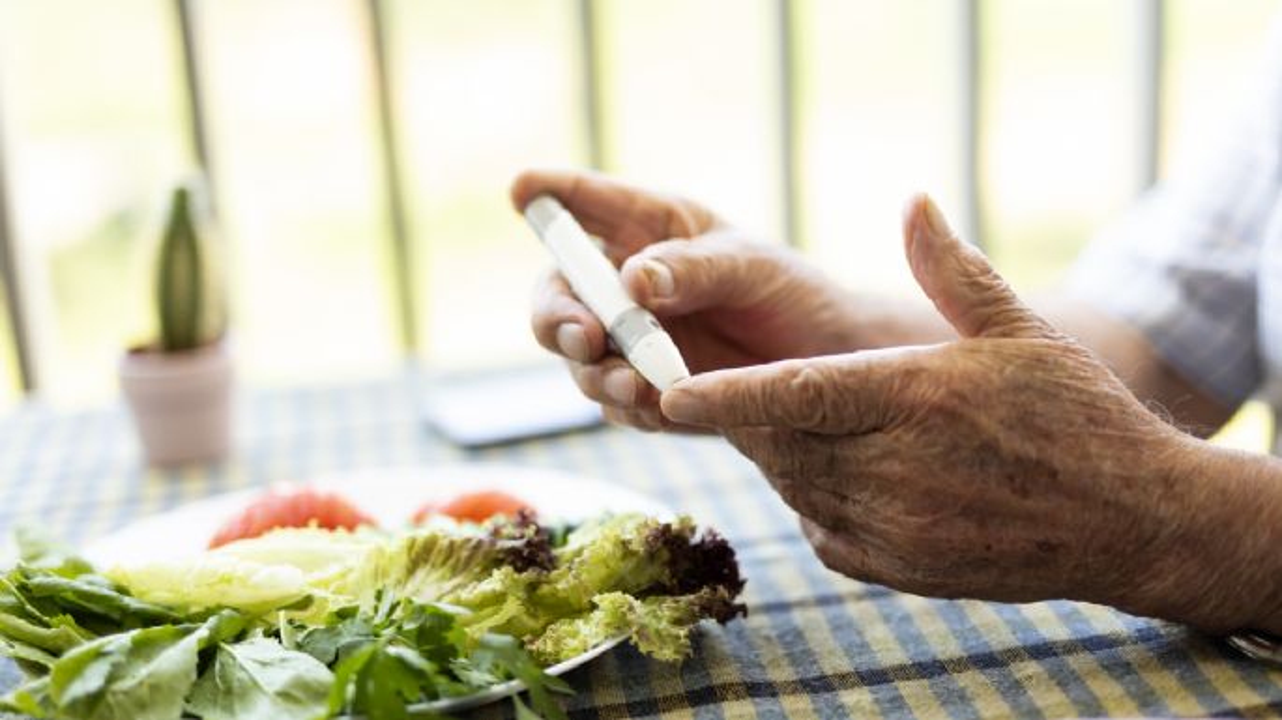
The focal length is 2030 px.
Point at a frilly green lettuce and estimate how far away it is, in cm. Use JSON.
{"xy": [480, 576], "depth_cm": 72.8}
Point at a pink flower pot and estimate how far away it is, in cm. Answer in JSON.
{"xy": [180, 403], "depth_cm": 101.5}
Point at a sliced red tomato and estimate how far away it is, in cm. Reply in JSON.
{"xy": [291, 515], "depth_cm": 81.9}
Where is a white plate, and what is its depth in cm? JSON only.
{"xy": [377, 504], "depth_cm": 88.7}
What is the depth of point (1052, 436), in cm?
67.2
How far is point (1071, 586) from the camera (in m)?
0.692
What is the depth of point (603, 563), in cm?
71.7
